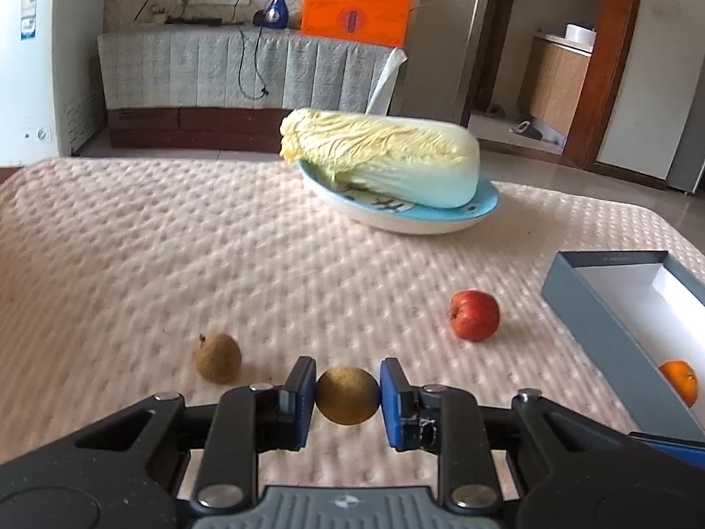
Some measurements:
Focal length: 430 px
Q: Is the cabbage or the red fruit at pixel (472, 310) longer in real life?
A. the red fruit
B. the cabbage
A: B. the cabbage
Q: With respect to the picture, does the red fruit at pixel (472, 310) head down or up to reach the cabbage?
A. up
B. down
A: A. up
Q: When the small brown fruit at pixel (217, 357) is moved to the red fruit at pixel (472, 310), does it go right or left in the photo?
A. right
B. left
A: A. right
Q: With the cabbage as the reference, is the small brown fruit at pixel (217, 357) to its left or right in the image?
A. right
B. left
A: B. left
Q: Which is it in the photo: is the cabbage up or down from the small brown fruit at pixel (217, 357)?
A. down
B. up
A: B. up
